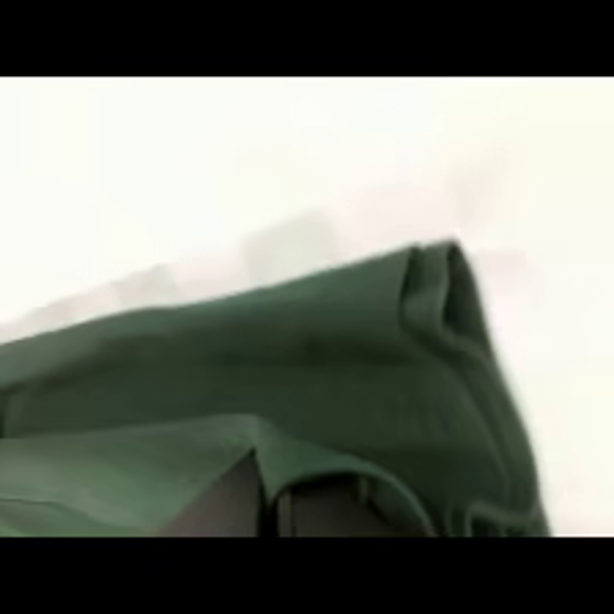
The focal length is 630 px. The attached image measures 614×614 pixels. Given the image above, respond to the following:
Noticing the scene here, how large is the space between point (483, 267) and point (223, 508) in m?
0.10

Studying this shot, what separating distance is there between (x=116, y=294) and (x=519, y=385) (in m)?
0.18

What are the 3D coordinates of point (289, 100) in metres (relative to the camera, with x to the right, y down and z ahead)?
(0.007, -0.076, 0.199)

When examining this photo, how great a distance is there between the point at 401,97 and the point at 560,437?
4.35 inches

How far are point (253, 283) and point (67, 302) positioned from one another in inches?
4.72

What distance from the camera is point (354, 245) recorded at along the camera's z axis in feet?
0.67

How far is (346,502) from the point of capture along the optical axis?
0.489 ft

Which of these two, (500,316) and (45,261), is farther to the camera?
(45,261)

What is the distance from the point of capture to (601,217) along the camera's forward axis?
162 mm

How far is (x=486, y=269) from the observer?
18.3 centimetres

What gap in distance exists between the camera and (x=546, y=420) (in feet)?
0.62

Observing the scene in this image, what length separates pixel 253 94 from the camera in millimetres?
206

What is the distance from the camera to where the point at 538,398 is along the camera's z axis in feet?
0.62

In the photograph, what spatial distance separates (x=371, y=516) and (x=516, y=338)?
0.255 ft

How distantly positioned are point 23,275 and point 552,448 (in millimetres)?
251

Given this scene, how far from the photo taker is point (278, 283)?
0.23 metres

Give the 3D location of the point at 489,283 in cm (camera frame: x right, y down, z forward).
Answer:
(6.5, -1.7, 18.4)

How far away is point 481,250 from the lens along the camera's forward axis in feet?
0.60

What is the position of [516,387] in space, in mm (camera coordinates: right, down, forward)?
(76, 14, 191)
